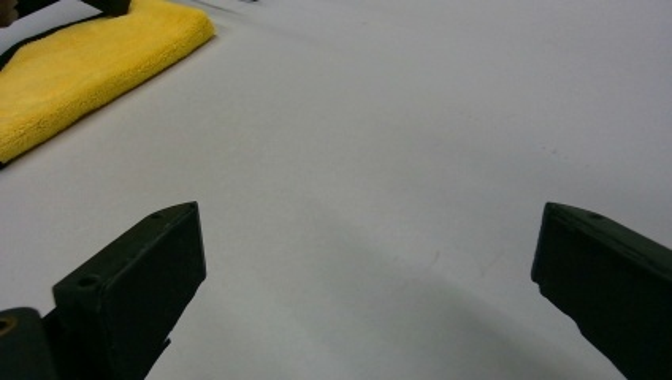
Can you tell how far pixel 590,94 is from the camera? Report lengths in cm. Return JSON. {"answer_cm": 18}
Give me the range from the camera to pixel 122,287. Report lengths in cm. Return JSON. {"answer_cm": 6}
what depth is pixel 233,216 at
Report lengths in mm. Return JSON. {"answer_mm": 179}
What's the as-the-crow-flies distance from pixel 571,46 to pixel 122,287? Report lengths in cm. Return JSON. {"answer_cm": 26}
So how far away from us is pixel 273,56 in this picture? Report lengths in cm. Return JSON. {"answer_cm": 27}
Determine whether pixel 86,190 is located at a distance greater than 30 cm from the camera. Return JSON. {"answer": false}
